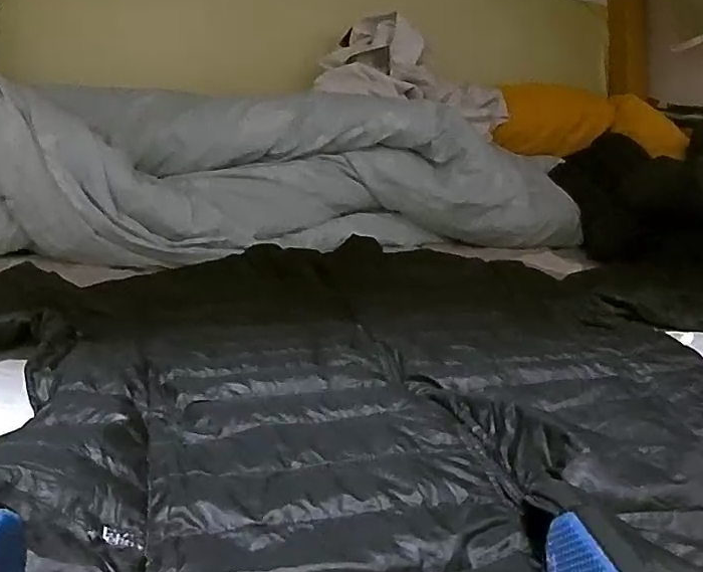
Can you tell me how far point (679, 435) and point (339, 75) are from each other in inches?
39.30

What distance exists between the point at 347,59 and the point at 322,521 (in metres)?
1.077

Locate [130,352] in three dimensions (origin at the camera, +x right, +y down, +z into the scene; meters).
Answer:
(-0.165, 0.049, 0.440)

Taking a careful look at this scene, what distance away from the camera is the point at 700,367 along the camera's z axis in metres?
0.441

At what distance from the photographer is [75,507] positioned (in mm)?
237

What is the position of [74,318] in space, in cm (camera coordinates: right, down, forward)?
(-23.7, 2.6, 49.4)

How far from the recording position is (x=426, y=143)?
0.955 m

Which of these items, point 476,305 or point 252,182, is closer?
point 476,305

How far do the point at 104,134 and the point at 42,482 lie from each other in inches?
30.74

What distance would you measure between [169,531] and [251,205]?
0.671 m

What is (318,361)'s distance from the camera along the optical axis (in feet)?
1.428

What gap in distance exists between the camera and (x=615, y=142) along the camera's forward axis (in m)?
1.129

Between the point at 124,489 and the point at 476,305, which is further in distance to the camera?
the point at 476,305

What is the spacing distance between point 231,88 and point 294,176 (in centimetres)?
41.9

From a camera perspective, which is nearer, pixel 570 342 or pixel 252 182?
pixel 570 342

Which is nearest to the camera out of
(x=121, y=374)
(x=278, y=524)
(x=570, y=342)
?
(x=278, y=524)

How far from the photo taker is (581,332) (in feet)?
1.782

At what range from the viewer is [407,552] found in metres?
0.232

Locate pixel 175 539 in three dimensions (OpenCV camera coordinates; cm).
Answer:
(-7.1, 10.4, 23.2)

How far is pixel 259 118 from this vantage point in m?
0.910

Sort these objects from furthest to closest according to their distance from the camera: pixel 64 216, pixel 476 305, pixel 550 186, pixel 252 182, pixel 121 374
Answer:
pixel 550 186 > pixel 252 182 > pixel 64 216 > pixel 476 305 > pixel 121 374

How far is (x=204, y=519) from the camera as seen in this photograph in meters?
0.244

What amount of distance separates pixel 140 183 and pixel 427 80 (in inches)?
24.92
